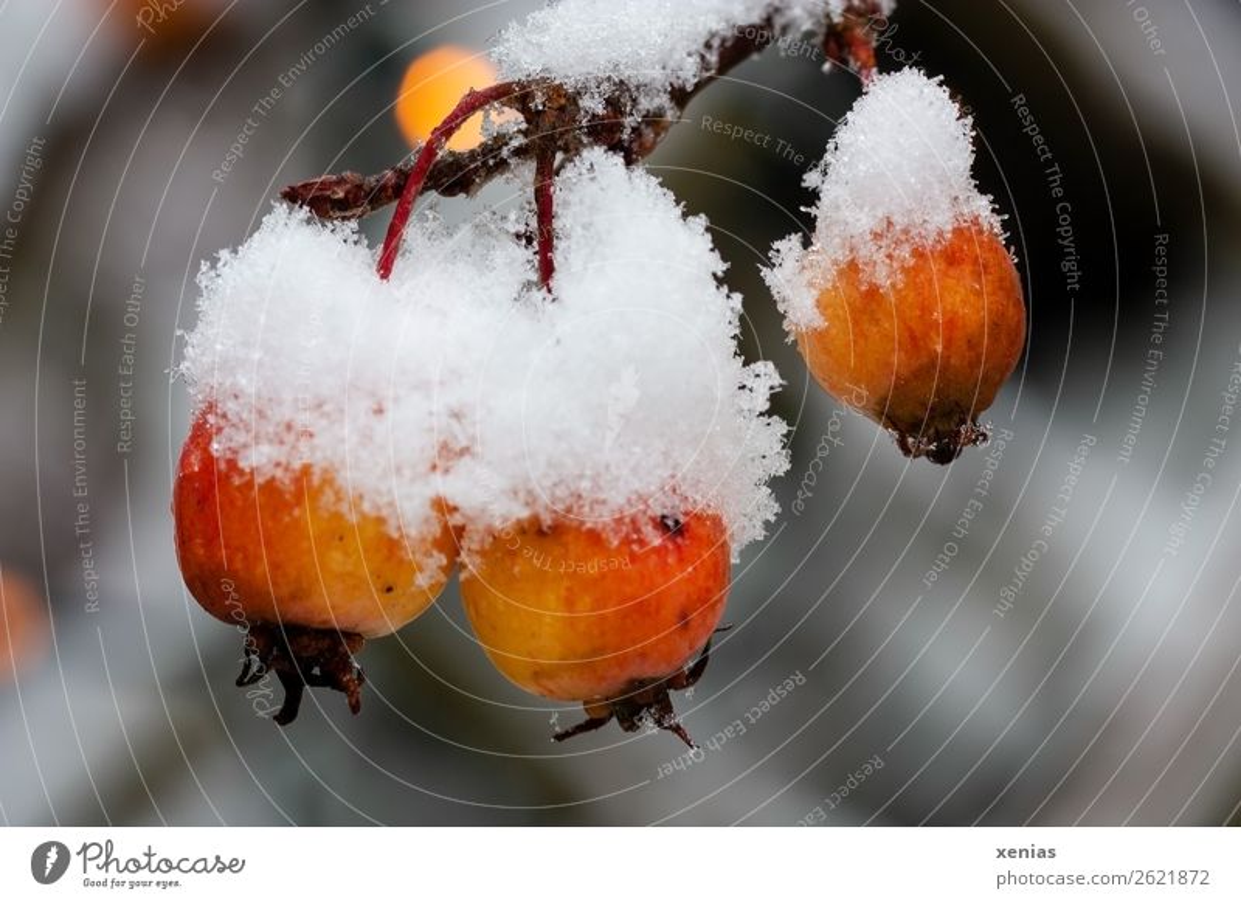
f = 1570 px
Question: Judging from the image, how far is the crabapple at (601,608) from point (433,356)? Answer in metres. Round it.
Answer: 0.02 m

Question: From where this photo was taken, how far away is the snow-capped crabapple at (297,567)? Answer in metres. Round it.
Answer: 0.12 m

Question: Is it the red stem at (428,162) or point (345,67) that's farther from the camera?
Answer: Point (345,67)

